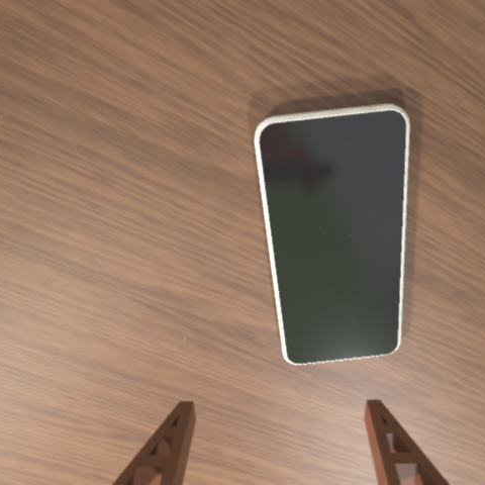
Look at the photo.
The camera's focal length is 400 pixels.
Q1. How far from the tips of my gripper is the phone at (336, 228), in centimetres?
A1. 11.0 centimetres

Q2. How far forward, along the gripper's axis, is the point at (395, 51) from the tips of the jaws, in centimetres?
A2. 11.3 centimetres

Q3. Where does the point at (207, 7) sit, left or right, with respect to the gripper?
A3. Left

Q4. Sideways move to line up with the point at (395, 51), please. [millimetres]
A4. 54 millimetres to the right

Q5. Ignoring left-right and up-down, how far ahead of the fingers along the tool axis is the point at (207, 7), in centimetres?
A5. 11.0 centimetres

